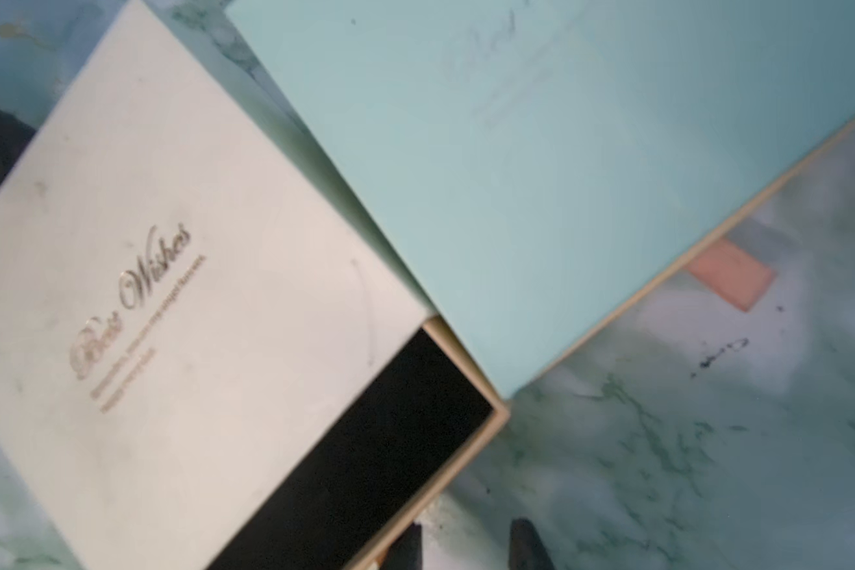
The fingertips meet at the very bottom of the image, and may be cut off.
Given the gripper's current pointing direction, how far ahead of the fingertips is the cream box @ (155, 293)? 0.022 m
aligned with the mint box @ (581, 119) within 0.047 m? No
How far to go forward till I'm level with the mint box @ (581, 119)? 0.020 m
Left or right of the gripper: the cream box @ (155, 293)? Left
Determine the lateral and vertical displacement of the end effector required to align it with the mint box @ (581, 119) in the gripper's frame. 0.022 m right, 0.080 m up
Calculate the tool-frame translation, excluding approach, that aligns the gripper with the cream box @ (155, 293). 0.066 m left, 0.046 m up
